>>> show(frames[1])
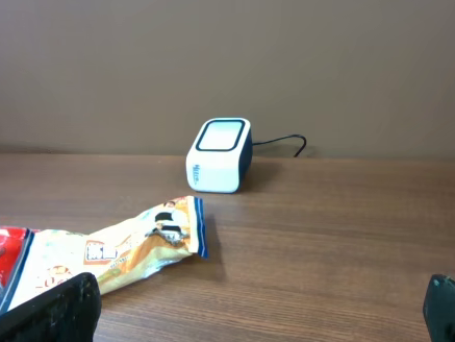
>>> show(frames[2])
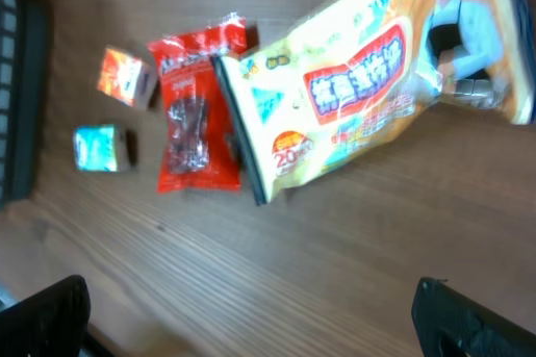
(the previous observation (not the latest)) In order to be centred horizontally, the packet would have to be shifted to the right.
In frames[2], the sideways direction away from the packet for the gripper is left.
